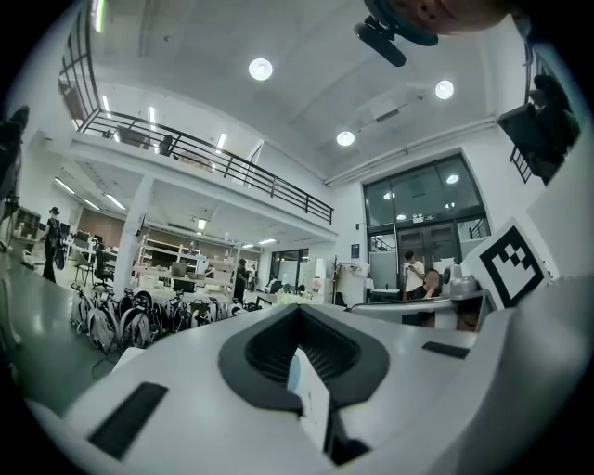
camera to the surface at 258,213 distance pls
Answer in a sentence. It's roughly 310 centimetres from the lens.
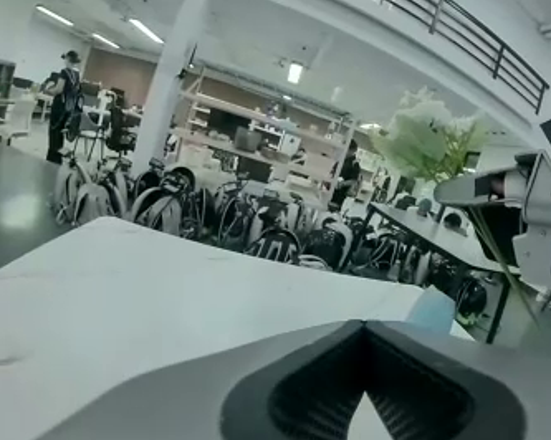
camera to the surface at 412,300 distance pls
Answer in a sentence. It's roughly 45 centimetres from the lens.
